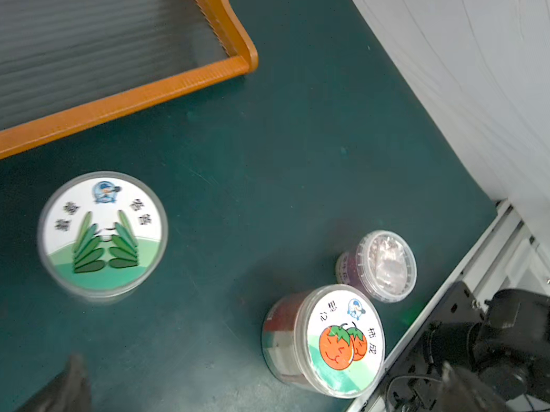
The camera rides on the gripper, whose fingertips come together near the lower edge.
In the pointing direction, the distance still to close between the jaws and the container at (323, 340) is 14 centimeters.
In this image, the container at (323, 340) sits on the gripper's right.
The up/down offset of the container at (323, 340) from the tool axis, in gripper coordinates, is 15 centimeters down.
